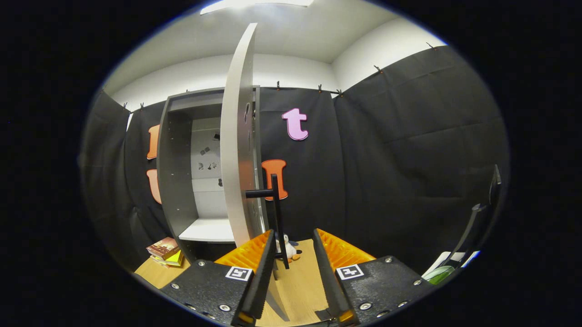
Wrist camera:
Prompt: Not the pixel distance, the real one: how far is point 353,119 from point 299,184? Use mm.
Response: 762 mm.

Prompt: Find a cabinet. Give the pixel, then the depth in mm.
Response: 175,163, 459 mm

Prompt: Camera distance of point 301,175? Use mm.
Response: 1136 mm.

